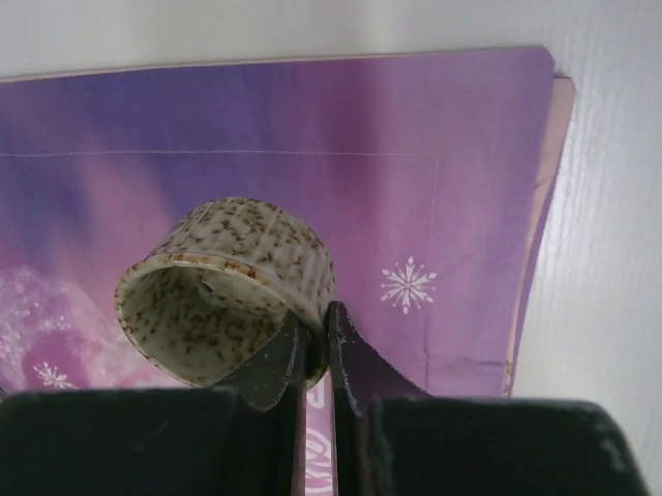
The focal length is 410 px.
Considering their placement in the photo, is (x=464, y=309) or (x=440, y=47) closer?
(x=440, y=47)

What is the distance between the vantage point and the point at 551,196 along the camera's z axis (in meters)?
0.198

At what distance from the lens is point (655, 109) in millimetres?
171

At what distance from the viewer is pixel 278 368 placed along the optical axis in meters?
0.086

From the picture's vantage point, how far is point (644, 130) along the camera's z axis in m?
0.176

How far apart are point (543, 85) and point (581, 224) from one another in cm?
7.2

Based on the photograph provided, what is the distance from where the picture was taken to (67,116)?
0.768 ft

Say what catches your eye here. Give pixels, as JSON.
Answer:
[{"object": "speckled cup", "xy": [229, 280]}]

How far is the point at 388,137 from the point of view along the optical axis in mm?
201

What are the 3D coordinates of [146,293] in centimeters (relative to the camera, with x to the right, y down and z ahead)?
(-6.4, 1.5, 14.0)

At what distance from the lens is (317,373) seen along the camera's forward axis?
3.31 inches

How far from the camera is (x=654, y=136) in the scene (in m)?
0.176

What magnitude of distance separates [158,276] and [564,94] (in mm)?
184

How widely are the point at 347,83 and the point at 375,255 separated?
0.094 m

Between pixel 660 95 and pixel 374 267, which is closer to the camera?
pixel 660 95

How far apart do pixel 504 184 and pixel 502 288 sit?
0.061 meters

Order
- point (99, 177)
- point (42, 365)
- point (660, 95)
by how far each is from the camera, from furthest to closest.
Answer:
point (42, 365)
point (99, 177)
point (660, 95)

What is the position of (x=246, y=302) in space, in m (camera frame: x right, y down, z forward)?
(-0.034, 0.020, 0.162)
